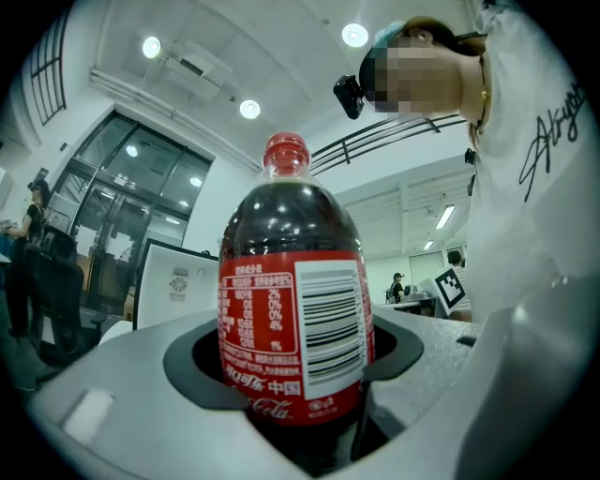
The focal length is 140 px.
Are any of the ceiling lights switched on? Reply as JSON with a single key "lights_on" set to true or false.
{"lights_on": true}
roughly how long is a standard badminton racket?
About 67 cm
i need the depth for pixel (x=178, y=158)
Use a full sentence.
Pixel (x=178, y=158) appears at a camera distance of 2.93 m.
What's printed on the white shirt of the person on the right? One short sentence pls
It has dark, handwriting-style lettering on it.
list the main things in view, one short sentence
There's a cola bottle between dark gripper jaws, a person in a white shirt and cap, other people in the background, glass doors, a railing and ceiling lights.
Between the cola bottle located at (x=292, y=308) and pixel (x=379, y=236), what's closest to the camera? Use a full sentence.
For the cola bottle located at (x=292, y=308) versus pixel (x=379, y=236), closer to the camera is the cola bottle located at (x=292, y=308).
